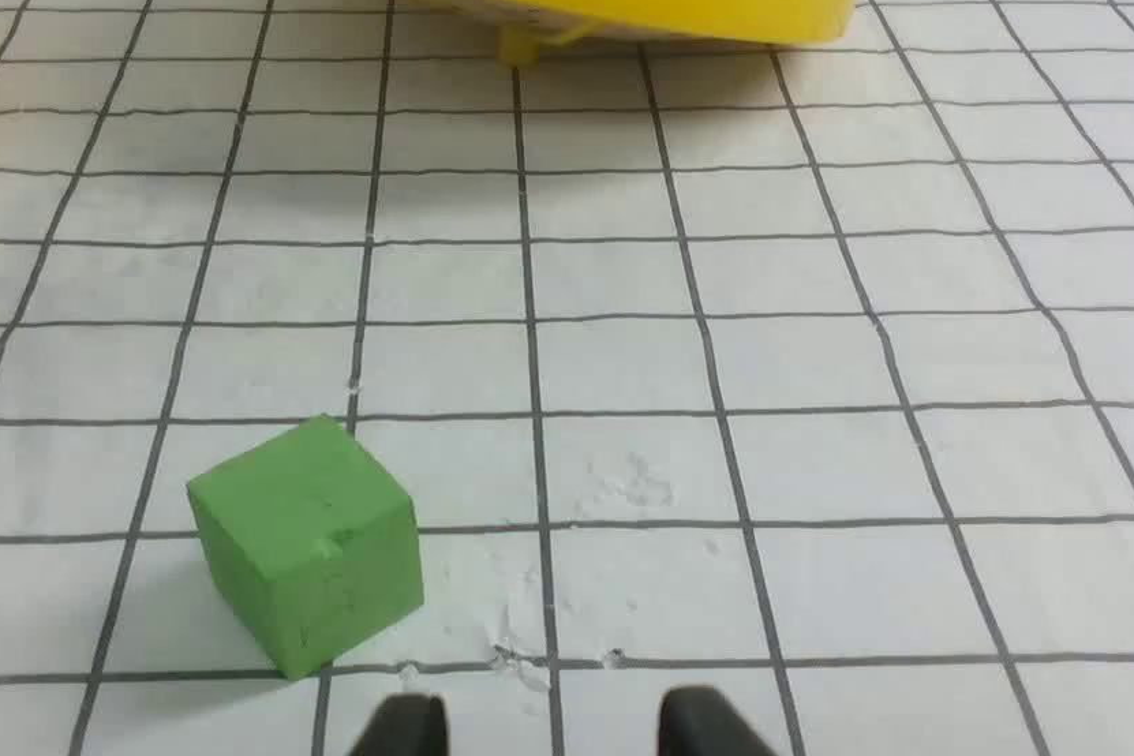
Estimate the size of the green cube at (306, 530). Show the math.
Real size ≈ 4.7 cm
Endpoints: (254, 447), (372, 636)
Size in the image = √((372 − 254)² + (636 − 447)²) = 223 px
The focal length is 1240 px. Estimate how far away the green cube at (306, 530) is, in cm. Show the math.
Distance = focal length × real size / size in the image = 1240 × 4.7 / 223 = 26.1 cm
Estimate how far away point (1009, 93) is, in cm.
43.8
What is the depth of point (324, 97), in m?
0.440
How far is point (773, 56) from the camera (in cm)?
45.8
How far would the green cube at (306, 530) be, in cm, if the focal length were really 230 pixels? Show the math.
Distance = focal length × real size / size in the image = 230 × 4.7 / 223 = 4.8 cm
